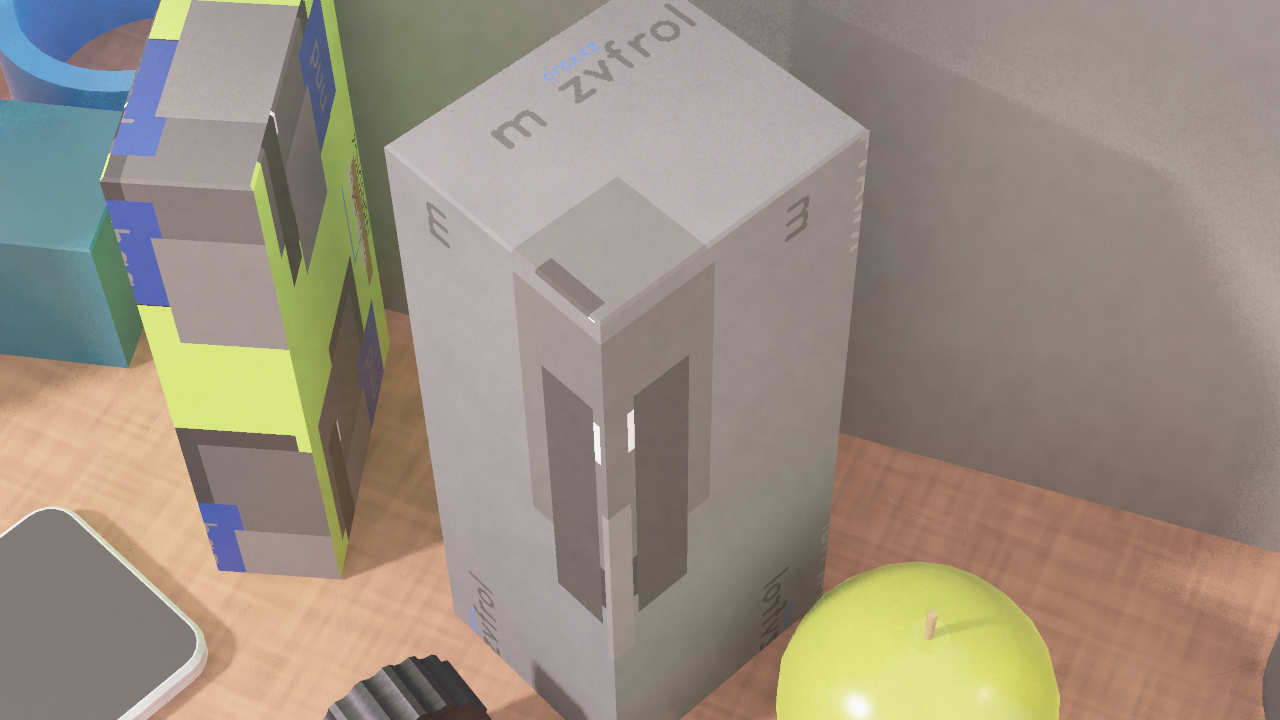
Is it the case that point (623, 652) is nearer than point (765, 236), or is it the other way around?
point (765, 236)

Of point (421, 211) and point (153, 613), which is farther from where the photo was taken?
point (153, 613)

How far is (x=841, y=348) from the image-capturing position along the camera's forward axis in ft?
1.710

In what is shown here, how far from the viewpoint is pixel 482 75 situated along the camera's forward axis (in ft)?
1.910

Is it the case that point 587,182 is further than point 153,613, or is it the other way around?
point 153,613

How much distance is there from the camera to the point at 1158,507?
62.5 centimetres

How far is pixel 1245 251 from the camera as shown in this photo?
536 millimetres

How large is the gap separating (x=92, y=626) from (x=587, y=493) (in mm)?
186

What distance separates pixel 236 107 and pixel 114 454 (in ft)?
0.585

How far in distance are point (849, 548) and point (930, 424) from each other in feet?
0.142

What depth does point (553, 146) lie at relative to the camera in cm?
46.2

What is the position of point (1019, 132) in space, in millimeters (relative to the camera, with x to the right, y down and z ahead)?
(92, -55, 531)

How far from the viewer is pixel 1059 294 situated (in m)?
0.571

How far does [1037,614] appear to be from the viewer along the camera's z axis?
61.1 centimetres

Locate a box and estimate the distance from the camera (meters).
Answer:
(632, 351), 0.448 meters

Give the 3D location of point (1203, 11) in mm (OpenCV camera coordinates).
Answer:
(125, -77, 484)

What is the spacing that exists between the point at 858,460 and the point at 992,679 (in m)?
0.127

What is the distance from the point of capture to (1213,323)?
559 millimetres
